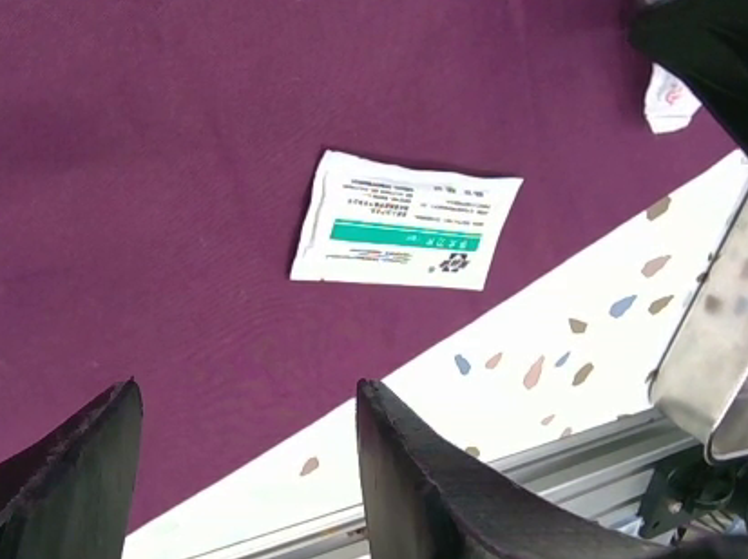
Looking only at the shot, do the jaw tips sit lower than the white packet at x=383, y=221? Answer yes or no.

Yes

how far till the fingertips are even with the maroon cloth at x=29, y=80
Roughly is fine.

82 mm

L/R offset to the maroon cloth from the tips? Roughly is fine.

60 mm left

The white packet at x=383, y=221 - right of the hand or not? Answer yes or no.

Yes

